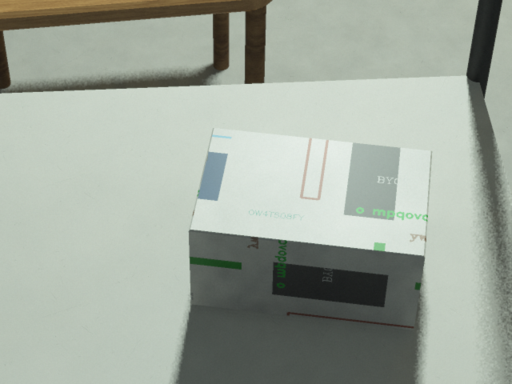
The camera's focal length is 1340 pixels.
Estimate depth: the box at column 310, row 228.
Answer:
26.9 inches
Next: point column 100, row 309 or point column 387, row 62, which is closer to the camera?
Answer:
point column 100, row 309
Give me the range from the camera to point column 494, row 106.
Answer:
90.6 inches
Estimate how far from the lens point column 320, row 8 is.
Answer:
97.6 inches
how far is point column 3, row 132 from the box at column 310, row 228 in real life
Answer:
9.1 inches
Report the depth value at point column 3, row 132.
Answer:
32.1 inches
If I'm looking through this camera, how far away is point column 344, row 94?
Answer:
33.2 inches
depth from camera for point column 476, row 46
Answer:
32.9 inches
